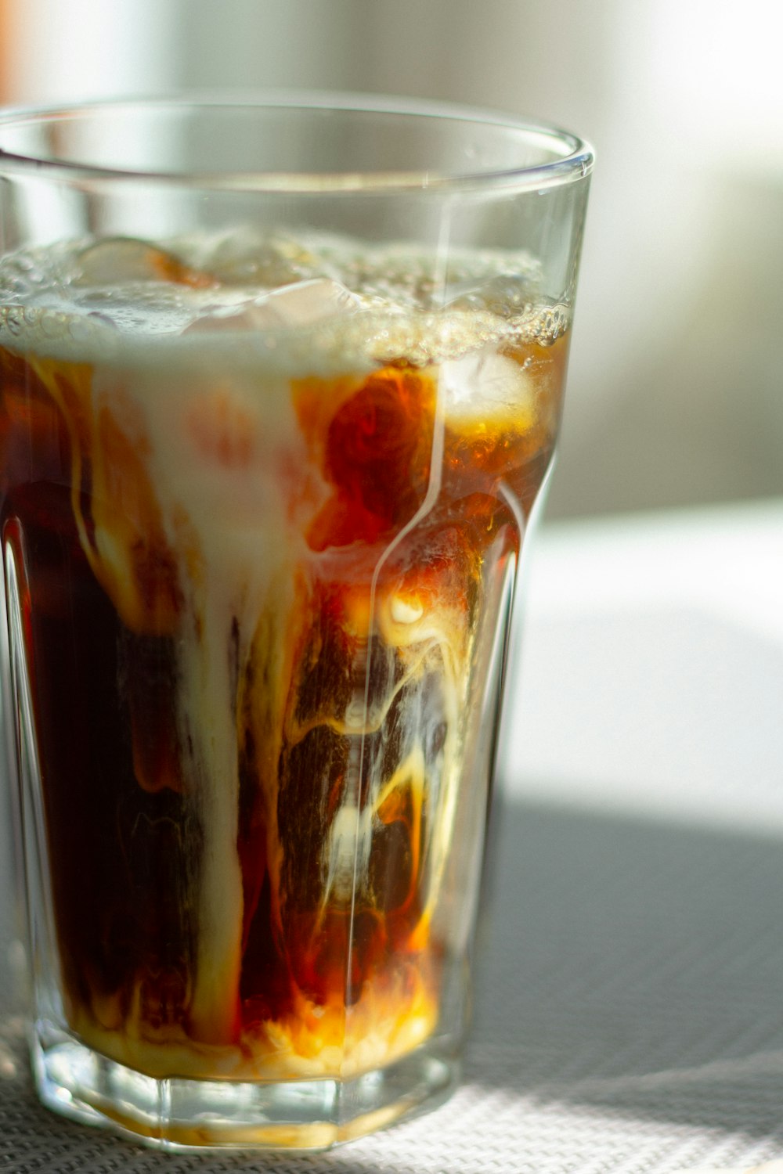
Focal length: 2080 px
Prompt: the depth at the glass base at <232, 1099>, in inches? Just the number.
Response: 12.1

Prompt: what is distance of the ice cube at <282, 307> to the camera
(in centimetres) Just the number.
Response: 28.0

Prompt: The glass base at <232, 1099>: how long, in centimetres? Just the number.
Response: 6.0

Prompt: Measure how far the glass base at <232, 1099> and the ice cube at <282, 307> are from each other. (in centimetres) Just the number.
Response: 11.6

